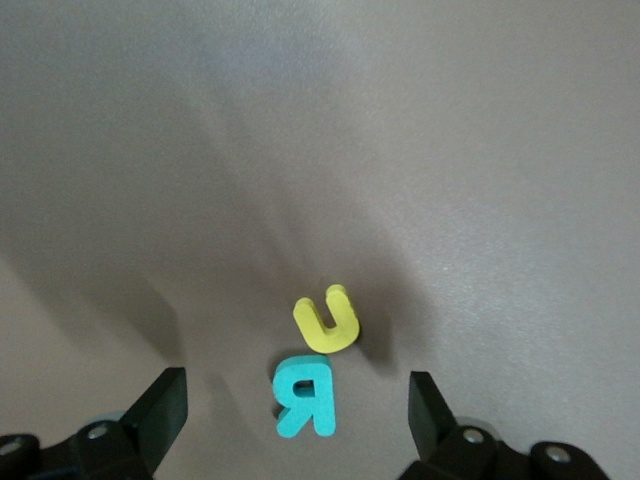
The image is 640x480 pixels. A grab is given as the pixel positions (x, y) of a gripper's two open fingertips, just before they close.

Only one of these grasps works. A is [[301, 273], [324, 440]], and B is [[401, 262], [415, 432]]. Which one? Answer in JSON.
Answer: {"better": "A", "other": "misses"}

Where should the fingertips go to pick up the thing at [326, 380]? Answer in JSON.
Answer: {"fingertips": [[295, 447], [336, 266]]}

